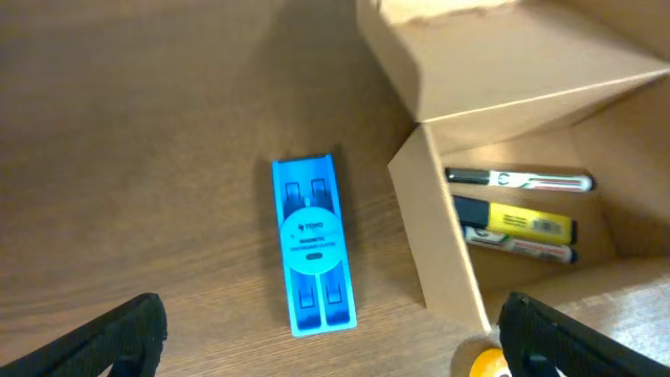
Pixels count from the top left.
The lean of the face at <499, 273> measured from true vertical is 90 deg.
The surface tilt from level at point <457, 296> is 90 deg.
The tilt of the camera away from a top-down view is 12 deg.
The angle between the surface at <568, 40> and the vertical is 60 deg.
